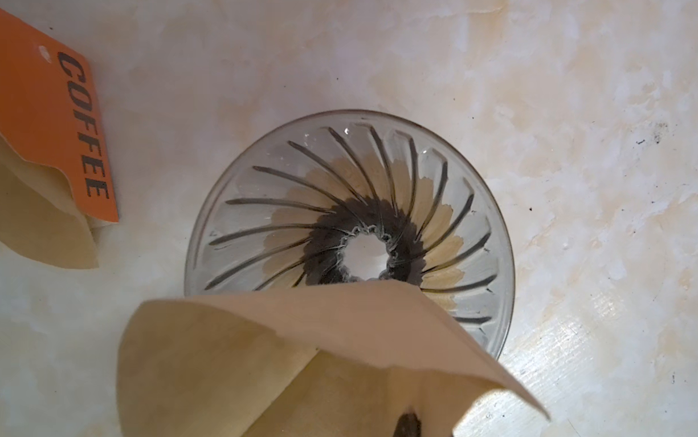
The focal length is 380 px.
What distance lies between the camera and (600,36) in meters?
0.258

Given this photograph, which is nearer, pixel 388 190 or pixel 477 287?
pixel 477 287

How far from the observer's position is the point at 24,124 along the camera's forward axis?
0.769ft

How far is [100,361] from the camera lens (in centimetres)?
31.1

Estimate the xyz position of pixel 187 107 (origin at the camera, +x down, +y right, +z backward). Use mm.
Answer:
(-74, -110, -297)

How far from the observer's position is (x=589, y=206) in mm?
263

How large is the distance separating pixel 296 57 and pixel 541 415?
1.013ft

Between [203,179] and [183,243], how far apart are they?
45 mm

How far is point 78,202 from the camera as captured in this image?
0.264m

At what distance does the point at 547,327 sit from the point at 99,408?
13.09 inches

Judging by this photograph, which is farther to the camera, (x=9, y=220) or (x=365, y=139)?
(x=9, y=220)

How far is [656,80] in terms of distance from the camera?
0.833ft

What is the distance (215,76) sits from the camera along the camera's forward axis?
0.294 metres

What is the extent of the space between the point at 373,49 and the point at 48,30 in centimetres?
22.4

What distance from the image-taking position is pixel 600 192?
26.2 centimetres

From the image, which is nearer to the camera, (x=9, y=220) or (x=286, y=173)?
(x=286, y=173)

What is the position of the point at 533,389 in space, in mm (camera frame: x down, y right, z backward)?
(122, 142, -272)
